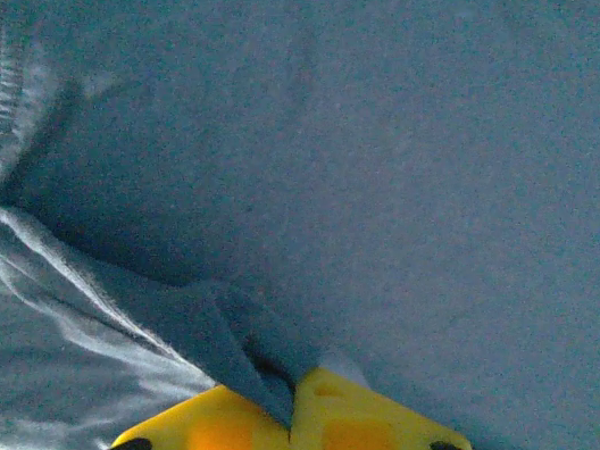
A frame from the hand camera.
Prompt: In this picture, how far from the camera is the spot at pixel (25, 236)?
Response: The image puts the spot at pixel (25, 236) at a depth of 18.0 cm.

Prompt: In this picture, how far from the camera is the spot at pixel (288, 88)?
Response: The image puts the spot at pixel (288, 88) at a depth of 22.0 cm.

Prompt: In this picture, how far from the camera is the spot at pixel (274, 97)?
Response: The image puts the spot at pixel (274, 97) at a depth of 21.8 cm.

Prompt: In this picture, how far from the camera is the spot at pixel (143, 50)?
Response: The image puts the spot at pixel (143, 50) at a depth of 19.8 cm.

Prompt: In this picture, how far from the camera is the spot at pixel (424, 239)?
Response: The image puts the spot at pixel (424, 239) at a depth of 25.5 cm.

